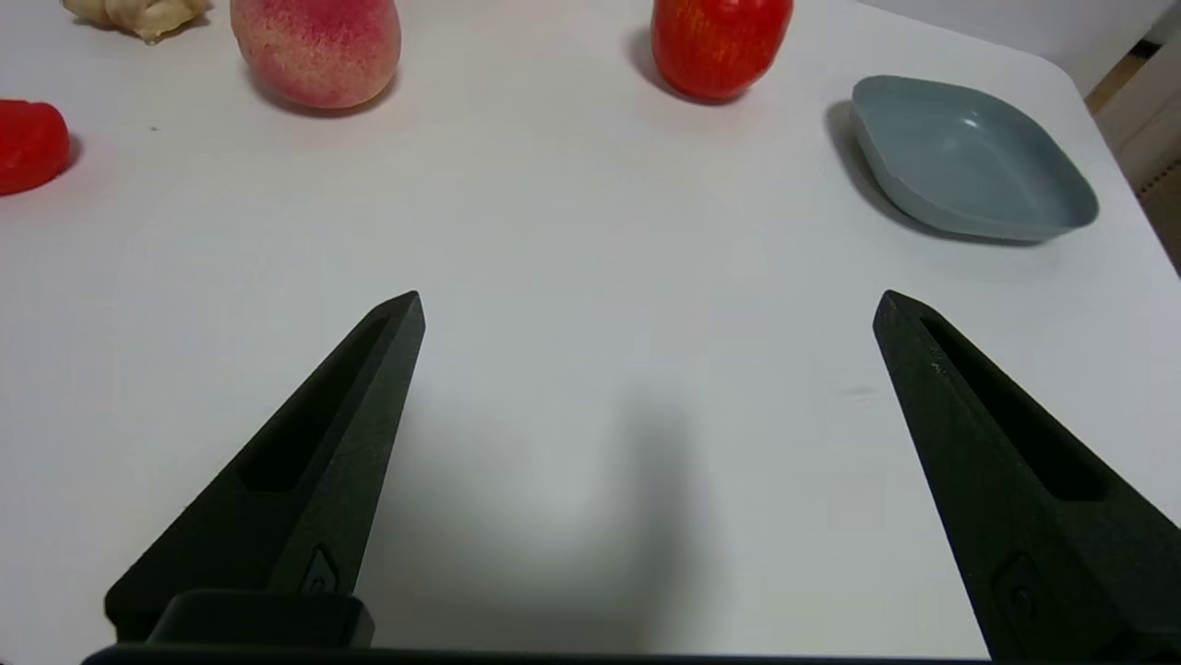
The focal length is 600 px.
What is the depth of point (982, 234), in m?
0.32
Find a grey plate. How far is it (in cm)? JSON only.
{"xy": [973, 169], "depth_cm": 36.9}
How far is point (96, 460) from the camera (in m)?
0.19
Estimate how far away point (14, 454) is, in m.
0.18
